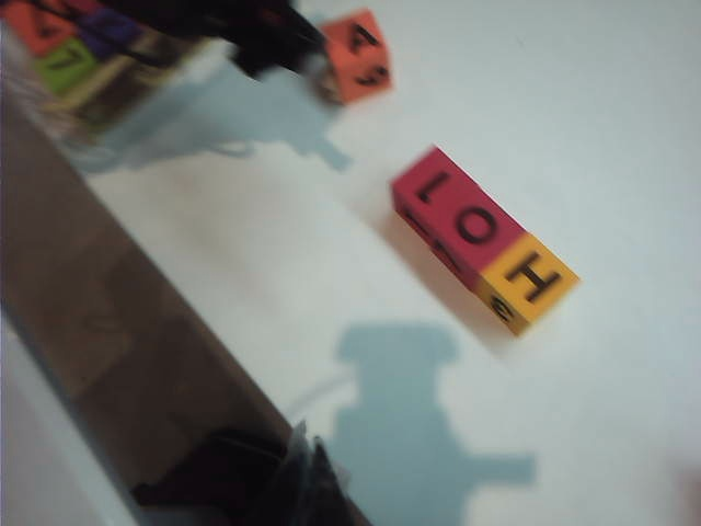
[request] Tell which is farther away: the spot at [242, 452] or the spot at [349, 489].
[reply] spot at [242, 452]
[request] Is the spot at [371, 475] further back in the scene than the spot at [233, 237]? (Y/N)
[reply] N
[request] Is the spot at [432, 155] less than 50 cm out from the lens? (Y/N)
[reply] Y
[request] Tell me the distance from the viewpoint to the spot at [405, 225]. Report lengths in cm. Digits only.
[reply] 43.8
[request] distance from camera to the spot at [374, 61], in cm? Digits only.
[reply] 44.5
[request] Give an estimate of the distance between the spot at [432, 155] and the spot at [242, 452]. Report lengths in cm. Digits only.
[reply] 85.0
